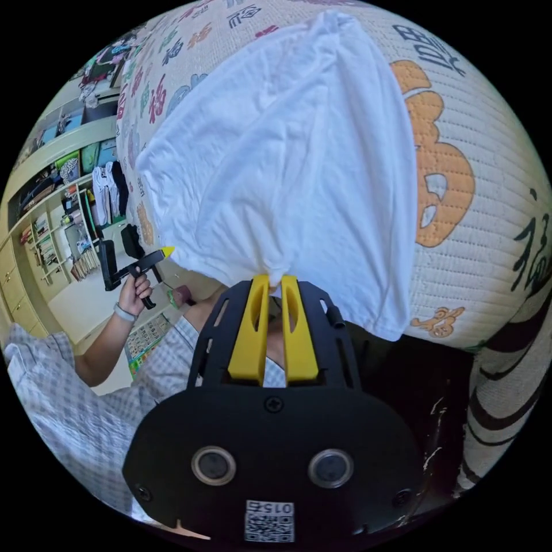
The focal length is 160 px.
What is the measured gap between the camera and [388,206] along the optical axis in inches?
3.73

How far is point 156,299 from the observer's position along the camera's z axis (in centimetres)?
199.6

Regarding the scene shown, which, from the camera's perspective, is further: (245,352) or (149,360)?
(149,360)

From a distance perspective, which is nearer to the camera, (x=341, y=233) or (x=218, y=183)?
(x=341, y=233)

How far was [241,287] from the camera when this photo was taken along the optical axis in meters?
0.104

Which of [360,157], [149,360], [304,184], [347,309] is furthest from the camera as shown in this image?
[149,360]

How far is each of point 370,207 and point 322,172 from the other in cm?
4.6

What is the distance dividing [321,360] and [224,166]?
195 mm

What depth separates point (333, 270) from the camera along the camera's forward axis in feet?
0.484

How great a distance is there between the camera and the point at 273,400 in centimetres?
4.6

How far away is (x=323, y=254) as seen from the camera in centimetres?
14.6

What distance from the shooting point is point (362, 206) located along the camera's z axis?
10.8cm

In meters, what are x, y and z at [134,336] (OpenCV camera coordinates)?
(-1.634, 0.655, 1.389)

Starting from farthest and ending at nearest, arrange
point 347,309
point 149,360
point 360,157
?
point 149,360 → point 347,309 → point 360,157

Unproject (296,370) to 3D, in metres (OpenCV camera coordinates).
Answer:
(0.009, 0.037, 0.060)

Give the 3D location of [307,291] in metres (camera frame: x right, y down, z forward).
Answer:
(0.021, 0.007, 0.101)

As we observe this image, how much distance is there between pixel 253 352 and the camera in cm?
6.7

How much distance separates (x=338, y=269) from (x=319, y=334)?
0.088 metres

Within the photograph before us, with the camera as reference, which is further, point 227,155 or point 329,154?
point 227,155

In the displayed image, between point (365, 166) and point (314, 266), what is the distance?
0.328 feet

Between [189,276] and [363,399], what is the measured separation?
1934 mm

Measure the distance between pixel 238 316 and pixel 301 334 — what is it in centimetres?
3.4

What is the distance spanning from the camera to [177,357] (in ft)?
1.043
